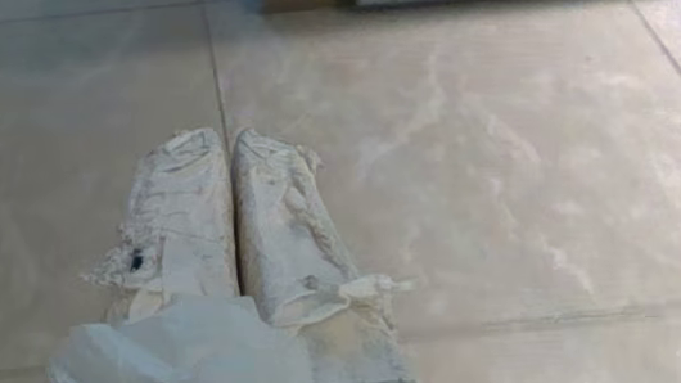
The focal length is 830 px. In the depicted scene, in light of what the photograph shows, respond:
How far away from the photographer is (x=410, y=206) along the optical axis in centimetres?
102.6

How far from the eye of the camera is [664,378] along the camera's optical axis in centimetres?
90.6

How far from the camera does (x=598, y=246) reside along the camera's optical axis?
1.015 m

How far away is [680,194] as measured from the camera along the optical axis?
3.545ft

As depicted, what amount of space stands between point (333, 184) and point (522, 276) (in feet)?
0.761

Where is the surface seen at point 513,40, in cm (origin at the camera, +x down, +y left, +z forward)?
(-21.2, -23.2, 125.8)

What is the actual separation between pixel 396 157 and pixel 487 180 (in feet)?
0.364

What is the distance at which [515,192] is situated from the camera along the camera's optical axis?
1.059 meters

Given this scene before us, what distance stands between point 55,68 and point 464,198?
585 millimetres

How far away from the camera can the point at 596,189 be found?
1.074 metres

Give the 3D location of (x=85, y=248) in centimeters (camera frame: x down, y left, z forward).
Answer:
(6.7, 29.9, 93.6)

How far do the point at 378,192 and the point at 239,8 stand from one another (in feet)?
1.343

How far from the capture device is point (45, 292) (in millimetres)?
888

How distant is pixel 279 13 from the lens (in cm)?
126.4

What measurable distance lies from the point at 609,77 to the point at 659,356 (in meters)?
0.436

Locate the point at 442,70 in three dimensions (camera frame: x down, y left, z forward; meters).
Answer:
(-0.166, -0.130, 1.202)

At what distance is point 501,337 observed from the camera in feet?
3.011
